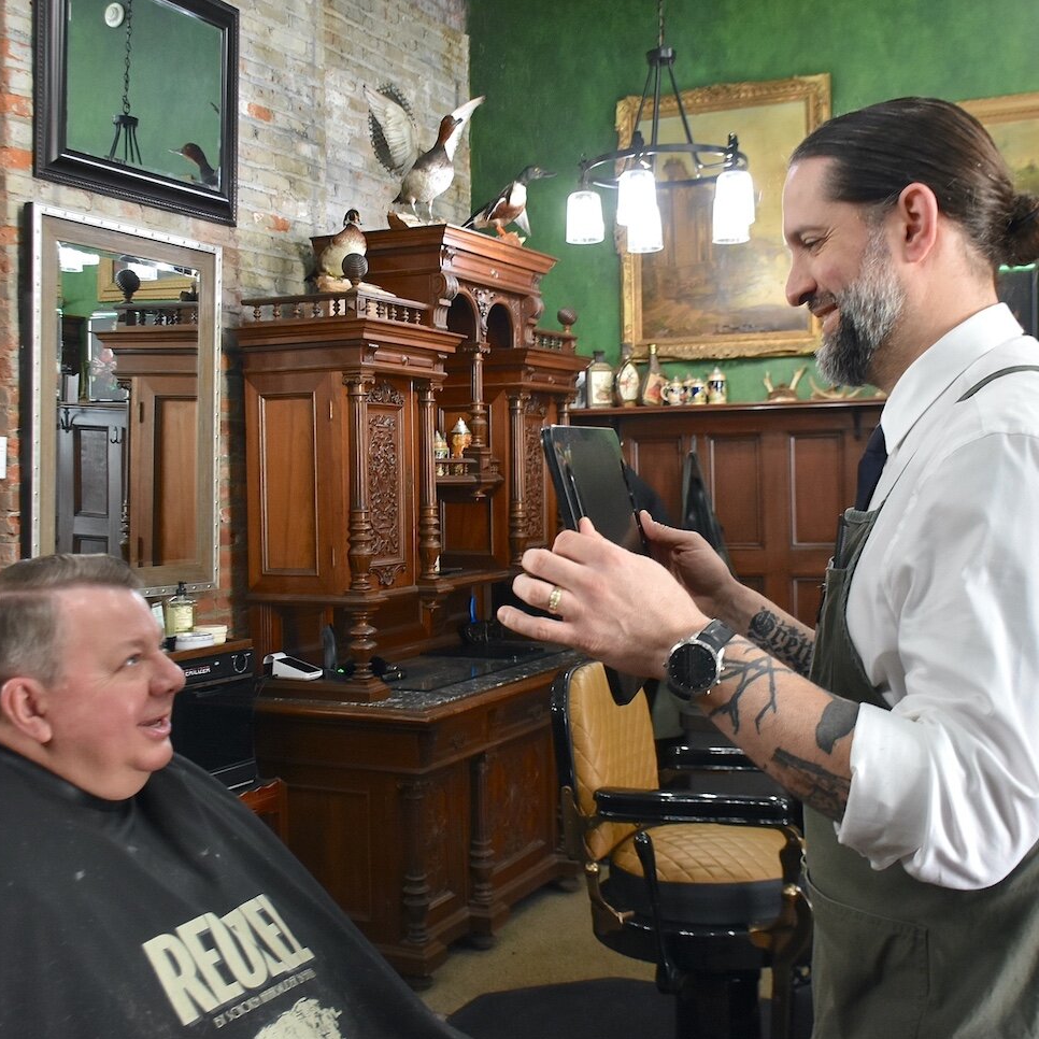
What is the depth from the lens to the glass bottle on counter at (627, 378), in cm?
589.5
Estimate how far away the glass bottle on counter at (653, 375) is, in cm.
588.3
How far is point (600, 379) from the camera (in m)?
5.949
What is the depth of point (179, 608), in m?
3.934
